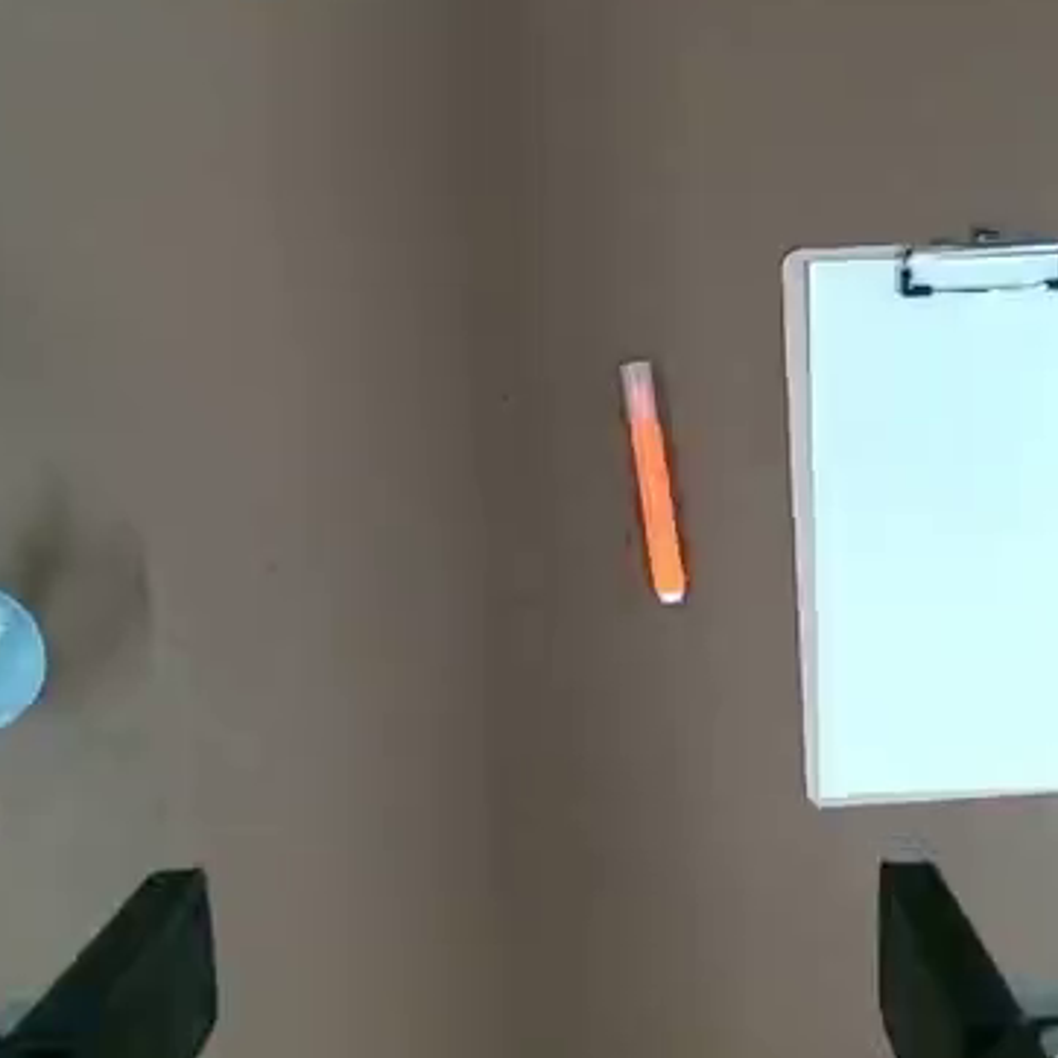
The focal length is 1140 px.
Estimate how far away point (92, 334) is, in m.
0.615
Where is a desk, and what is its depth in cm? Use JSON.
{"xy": [410, 1001], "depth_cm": 63.7}
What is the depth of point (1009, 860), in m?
0.639
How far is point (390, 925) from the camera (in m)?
0.635
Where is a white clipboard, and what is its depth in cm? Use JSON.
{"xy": [1012, 530], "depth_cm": 62.8}
